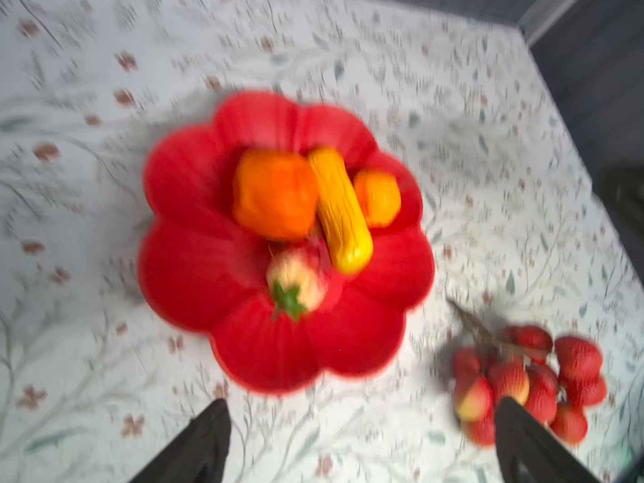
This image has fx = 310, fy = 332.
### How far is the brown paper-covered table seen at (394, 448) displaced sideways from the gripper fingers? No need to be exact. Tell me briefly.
I can't see the brown paper-covered table here.

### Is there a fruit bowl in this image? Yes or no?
Yes

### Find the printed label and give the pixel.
I don't see any printed label in this image.

